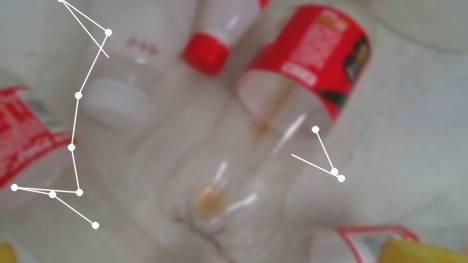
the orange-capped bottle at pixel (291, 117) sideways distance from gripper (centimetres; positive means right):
6
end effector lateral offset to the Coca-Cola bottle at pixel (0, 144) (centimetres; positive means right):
-10
